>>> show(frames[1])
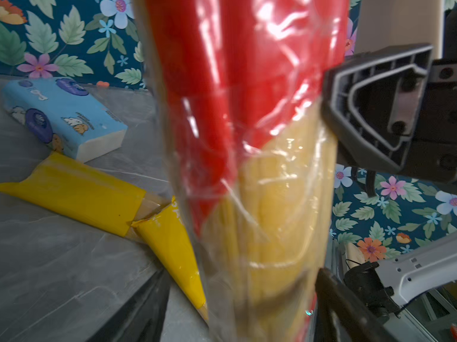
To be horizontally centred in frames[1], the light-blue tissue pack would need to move right.
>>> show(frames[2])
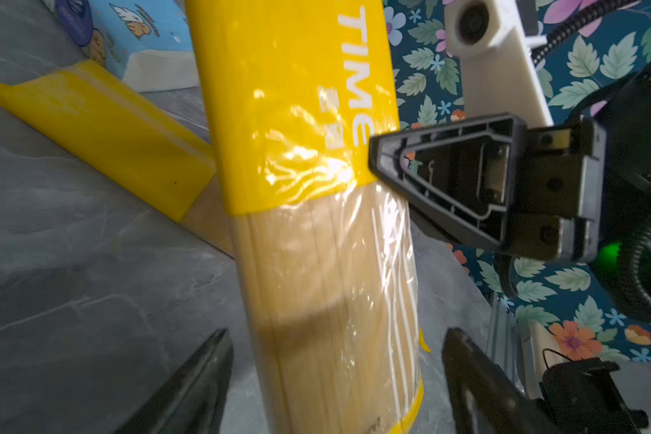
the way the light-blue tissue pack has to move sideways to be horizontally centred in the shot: right.
